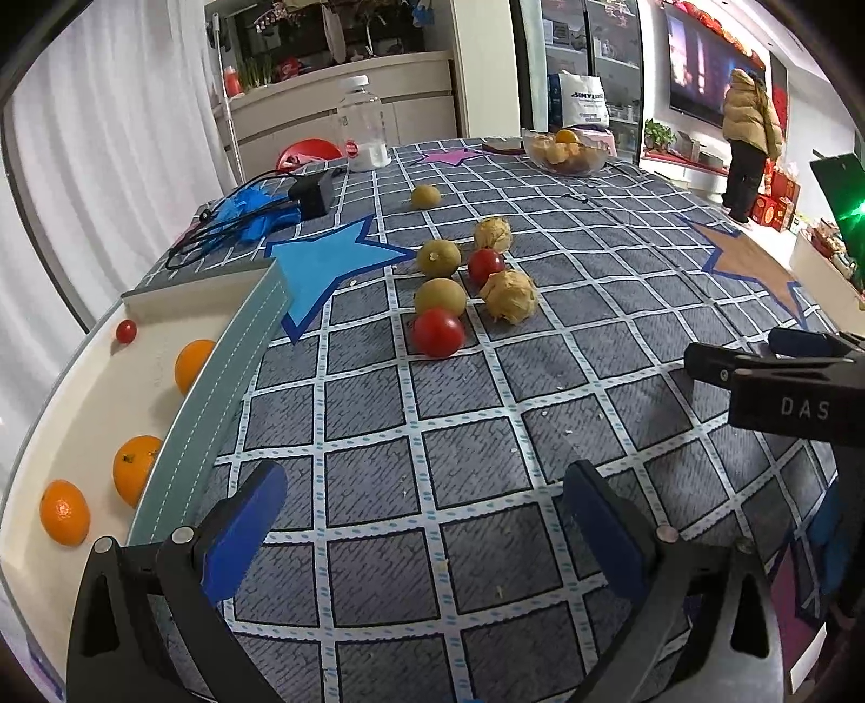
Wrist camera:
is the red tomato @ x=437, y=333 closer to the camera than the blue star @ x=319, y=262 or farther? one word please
closer
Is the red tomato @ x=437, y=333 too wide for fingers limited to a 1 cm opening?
yes
